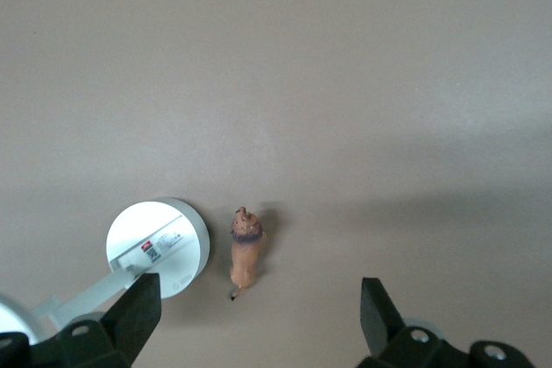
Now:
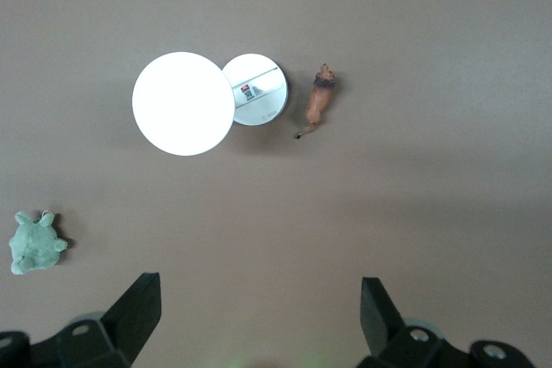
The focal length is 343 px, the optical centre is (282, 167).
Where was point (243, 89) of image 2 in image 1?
[144, 248]
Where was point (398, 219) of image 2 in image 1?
out of view
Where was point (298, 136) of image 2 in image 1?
[232, 298]
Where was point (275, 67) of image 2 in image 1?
[180, 214]
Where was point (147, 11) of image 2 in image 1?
[16, 161]
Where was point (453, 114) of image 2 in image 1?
[443, 235]
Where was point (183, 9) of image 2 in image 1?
[60, 151]
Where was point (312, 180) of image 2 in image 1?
[265, 353]
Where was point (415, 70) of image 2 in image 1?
[376, 184]
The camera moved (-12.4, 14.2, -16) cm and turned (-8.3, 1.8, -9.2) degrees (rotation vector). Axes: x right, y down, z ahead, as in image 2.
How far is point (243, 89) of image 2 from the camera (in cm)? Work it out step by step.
Same point in image 1: (144, 248)
Lens distortion: small
With the camera's turn undone = (144, 248) rotated by (8.3, -1.8, 9.2) degrees = (127, 174)
Parallax in x = 127 - 243 = -116 px
Pixels from centre = 127 - 282 = -155 px
Depth = (focal length * move right - pixels from centre * move ahead) / parallax = (343 * (-12.4) - (-155) * (-16)) / (-116) = (-4253.2 - 2480) / (-116) = -6733.2 / (-116) = 58.0 cm
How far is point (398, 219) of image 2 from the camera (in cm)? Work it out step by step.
Same point in image 1: out of view, so can't triangulate
Depth: about 62.0 cm
